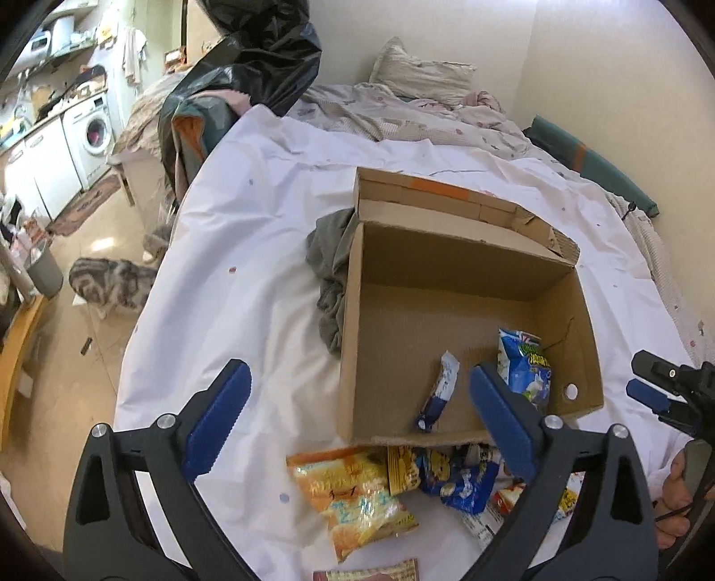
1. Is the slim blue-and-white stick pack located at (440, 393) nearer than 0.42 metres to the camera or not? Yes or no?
Yes
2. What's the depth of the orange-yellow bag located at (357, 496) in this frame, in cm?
17.1 centimetres
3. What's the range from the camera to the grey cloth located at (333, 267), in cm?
33.1 centimetres
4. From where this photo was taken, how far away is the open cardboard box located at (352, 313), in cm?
21.0 centimetres
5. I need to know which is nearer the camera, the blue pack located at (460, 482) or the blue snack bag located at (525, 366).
The blue pack
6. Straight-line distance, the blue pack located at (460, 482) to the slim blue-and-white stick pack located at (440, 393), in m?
0.099 metres
